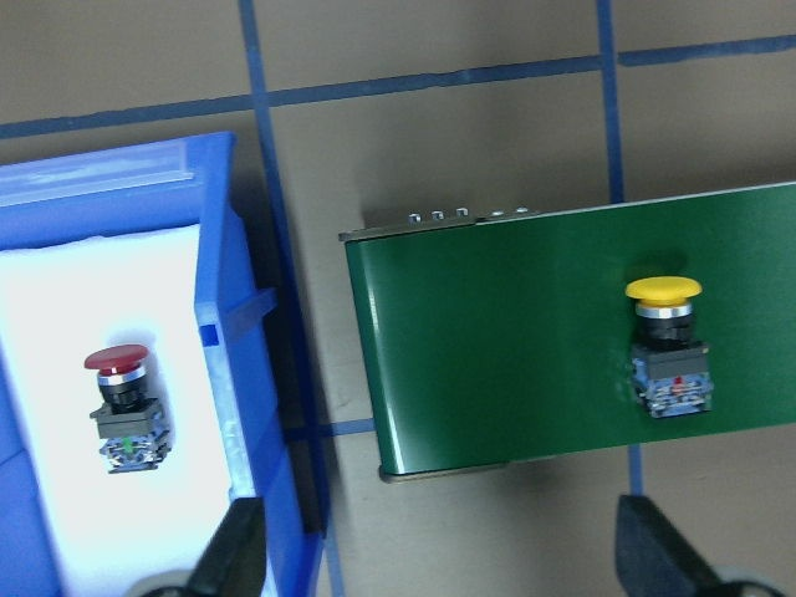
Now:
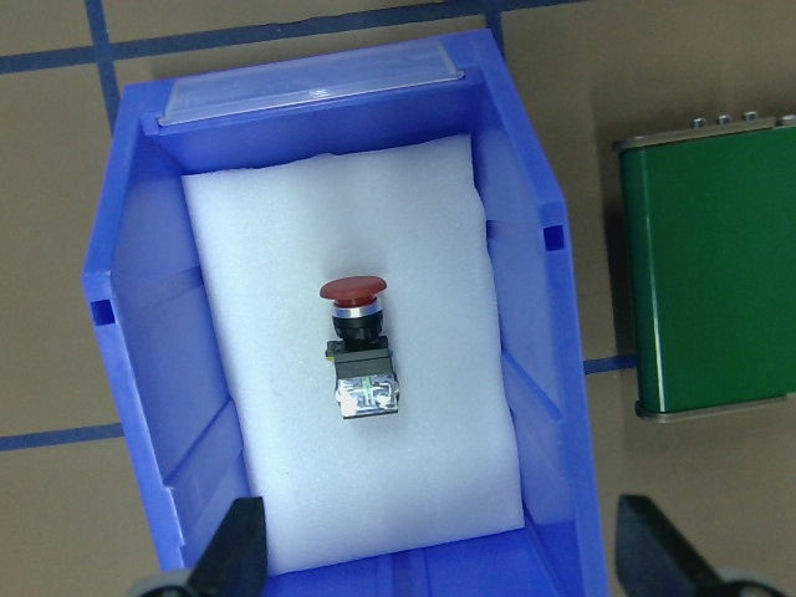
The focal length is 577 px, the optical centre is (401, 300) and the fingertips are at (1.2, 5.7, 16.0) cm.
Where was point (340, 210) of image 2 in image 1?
[111, 286]
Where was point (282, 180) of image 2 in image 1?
[59, 259]
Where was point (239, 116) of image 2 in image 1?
[4, 208]
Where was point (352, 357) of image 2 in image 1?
[112, 419]
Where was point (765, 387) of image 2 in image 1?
[486, 455]
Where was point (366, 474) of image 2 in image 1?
[136, 521]
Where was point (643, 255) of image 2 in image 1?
[370, 334]
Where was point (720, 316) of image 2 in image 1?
[444, 390]
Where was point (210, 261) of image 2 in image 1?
[0, 329]
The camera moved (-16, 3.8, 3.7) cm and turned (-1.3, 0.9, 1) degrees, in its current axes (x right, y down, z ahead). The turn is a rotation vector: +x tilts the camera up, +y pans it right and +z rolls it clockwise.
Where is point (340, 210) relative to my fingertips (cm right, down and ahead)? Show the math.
Same point in image 1: (111, 286)
Lens distortion: small
Corrected for the turn = (111, 286) rotated by (1.3, -0.9, -1) degrees = (99, 278)
Disparity in x = 99 - 340 = -241 px
Pixels from centre = 99 - 401 = -302 px
Depth = (focal length · move right - pixels from centre · move ahead) / disparity = (577 · (-16) - (-302) · 3.7) / (-241) = (-9232 - (-1117.4)) / (-241) = -8114.6 / (-241) = 33.7 cm
Right of the camera = (x - centre x) · depth / focal length = (340 - 401) · 33.7 / 577 = -3.6 cm
Down from the camera = (y - centre y) · depth / focal length = (210 - 300) · 33.7 / 577 = -5.3 cm
Offset = (right, down, depth) - fingertips = (-3.6, -5.3, 33.7) - (1.2, 5.7, 16.0) = (-4.8, -11.0, 17.7) cm
If I closed now, would that point be between the fingertips? no
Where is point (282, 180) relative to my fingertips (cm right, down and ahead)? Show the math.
Same point in image 1: (59, 259)
Lens distortion: small
Corrected for the turn = (59, 259) rotated by (1.3, -0.9, -1) degrees = (45, 251)
Disparity in x = 45 - 282 = -237 px
Pixels from centre = 45 - 401 = -356 px
Depth = (focal length · move right - pixels from centre · move ahead) / disparity = (577 · (-16) - (-356) · 3.7) / (-237) = (-9232 - (-1317.2)) / (-237) = -7914.8 / (-237) = 33.4 cm
Right of the camera = (x - centre x) · depth / focal length = (282 - 401) · 33.4 / 577 = -6.9 cm
Down from the camera = (y - centre y) · depth / focal length = (180 - 300) · 33.4 / 577 = -6.9 cm
Offset = (right, down, depth) - fingertips = (-6.9, -6.9, 33.4) - (1.2, 5.7, 16.0) = (-8.1, -12.6, 17.4) cm
If I closed now, would that point be between the fingertips? no
